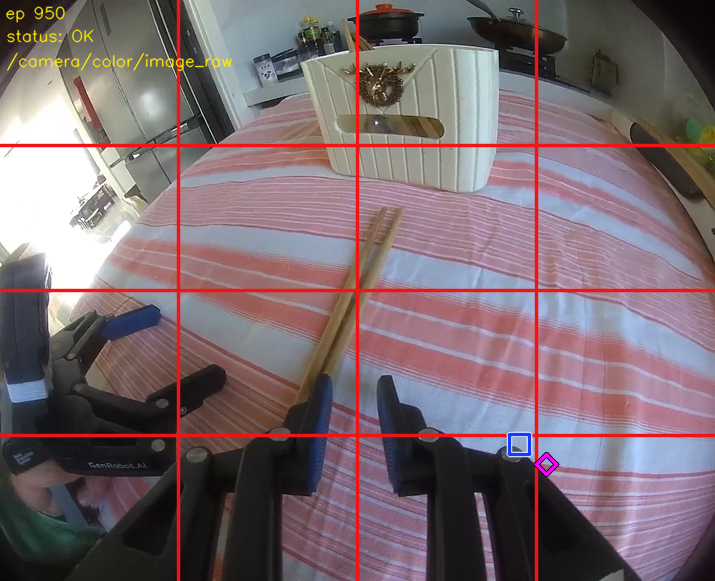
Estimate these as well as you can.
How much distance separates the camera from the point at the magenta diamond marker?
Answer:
9.2cm.
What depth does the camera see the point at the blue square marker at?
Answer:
10.1cm.
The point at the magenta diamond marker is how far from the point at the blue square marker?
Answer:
2.0cm.
